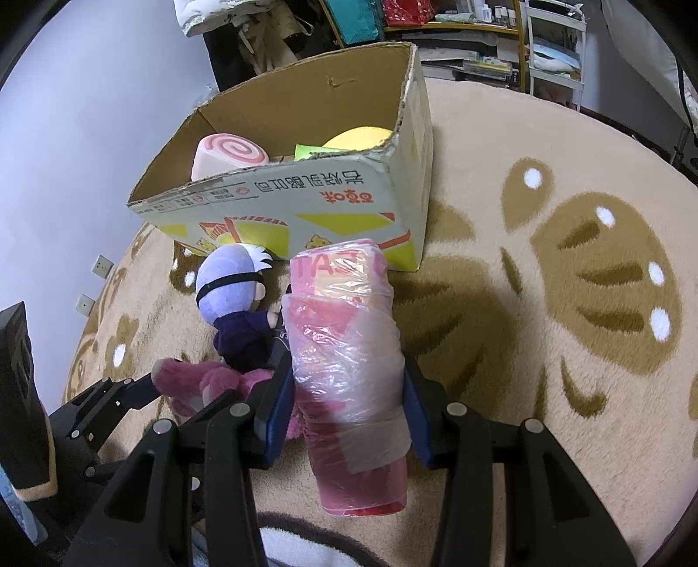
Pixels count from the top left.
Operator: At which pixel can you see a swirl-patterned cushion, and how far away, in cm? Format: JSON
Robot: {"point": [229, 153], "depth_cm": 21.9}
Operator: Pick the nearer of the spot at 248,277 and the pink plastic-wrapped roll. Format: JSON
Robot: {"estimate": "pink plastic-wrapped roll"}
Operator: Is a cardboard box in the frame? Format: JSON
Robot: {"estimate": true}
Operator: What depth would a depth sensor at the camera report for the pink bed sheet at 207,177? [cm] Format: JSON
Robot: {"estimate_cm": null}
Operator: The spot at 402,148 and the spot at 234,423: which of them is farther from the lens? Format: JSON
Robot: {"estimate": "spot at 402,148"}
